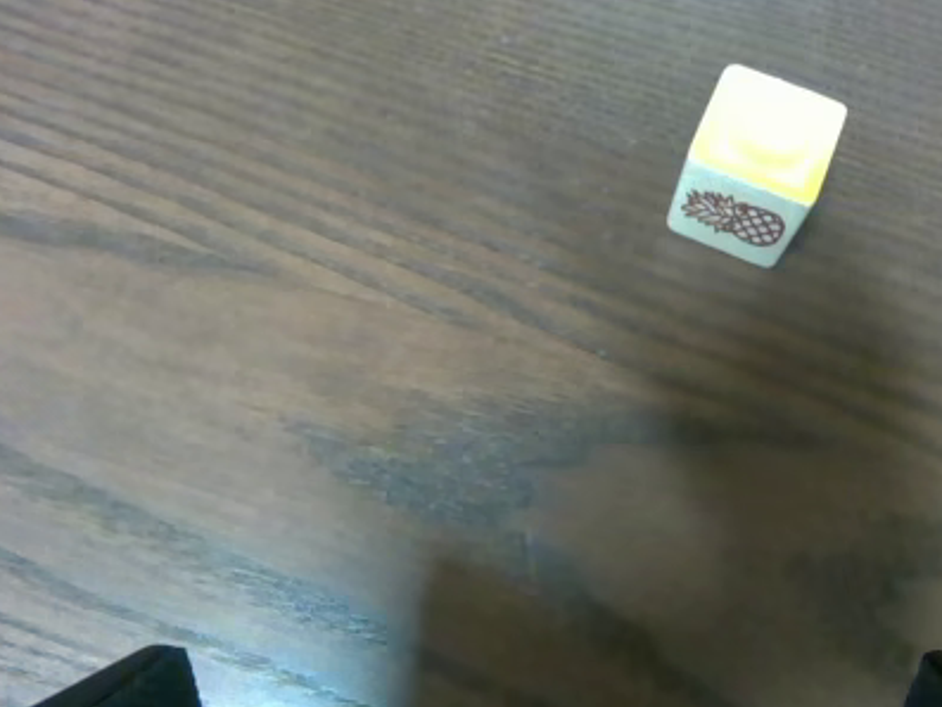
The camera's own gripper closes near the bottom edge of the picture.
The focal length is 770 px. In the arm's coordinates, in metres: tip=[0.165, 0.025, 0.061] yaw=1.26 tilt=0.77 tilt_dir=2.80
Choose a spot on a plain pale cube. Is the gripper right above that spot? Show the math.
Plain pale cube: pixel (767, 131)
Where the gripper would land: (527, 680)
Gap right in the picture ≈ 0.051 m
Gap up in the picture ≈ 0.116 m
Picture right, in the arm's axes = (cos(yaw), sin(yaw)) = (cos(1.26), sin(1.26)) = (0.306, 0.952)
Picture up, in the arm's axes = (-sin(yaw), cos(yaw)) = (-0.952, 0.306)
Move = gap right · picture right + gap up · picture up = 0.051 · (0.306, 0.952) + 0.116 · (-0.952, 0.306) = (-0.095, 0.084) m
Goal = tip + move = (0.165, 0.025) + (-0.095, 0.084) = (0.070, 0.109) m
Distance to move = √((-0.095)² + 0.084²) = 0.127 m
Lined up (within 0.02 m)? 0.127 ≥ 0.02, so no
